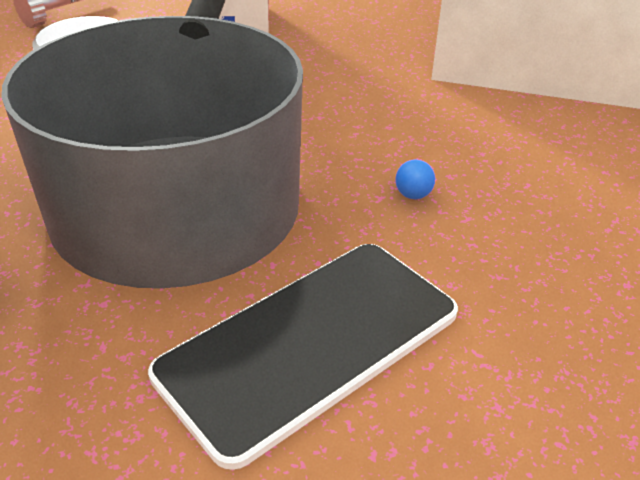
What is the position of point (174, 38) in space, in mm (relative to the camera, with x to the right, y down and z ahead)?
(-100, -138, 470)

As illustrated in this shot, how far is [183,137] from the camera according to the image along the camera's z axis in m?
0.516

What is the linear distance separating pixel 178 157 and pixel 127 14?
1.427ft

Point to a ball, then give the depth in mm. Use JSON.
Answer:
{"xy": [415, 179], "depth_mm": 449}

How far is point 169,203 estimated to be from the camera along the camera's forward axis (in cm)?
35.7

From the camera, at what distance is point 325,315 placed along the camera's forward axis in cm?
37.0

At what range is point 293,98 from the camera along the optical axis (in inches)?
14.91

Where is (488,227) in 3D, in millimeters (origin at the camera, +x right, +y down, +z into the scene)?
(109, -8, 445)

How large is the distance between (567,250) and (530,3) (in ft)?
0.743

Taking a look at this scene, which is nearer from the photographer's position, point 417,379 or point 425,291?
point 417,379

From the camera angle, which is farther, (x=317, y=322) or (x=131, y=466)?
(x=317, y=322)

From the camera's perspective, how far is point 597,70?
0.562 meters

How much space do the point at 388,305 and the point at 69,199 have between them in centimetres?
18.1

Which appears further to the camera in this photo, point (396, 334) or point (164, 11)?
point (164, 11)

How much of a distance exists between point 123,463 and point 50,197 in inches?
6.01

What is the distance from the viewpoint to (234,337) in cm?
35.7

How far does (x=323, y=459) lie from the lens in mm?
311

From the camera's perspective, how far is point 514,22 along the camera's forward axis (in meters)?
0.557
